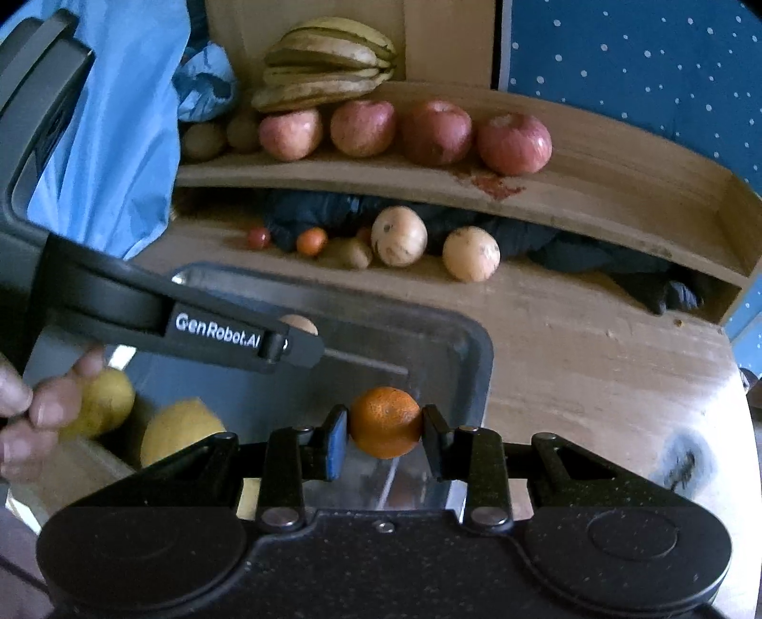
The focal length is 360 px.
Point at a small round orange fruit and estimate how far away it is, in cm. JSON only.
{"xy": [385, 417], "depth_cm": 13.3}
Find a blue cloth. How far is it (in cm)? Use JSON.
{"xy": [104, 190], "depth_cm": 27.7}
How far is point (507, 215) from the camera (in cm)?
26.8
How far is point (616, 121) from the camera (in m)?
0.250
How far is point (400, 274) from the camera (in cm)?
30.6
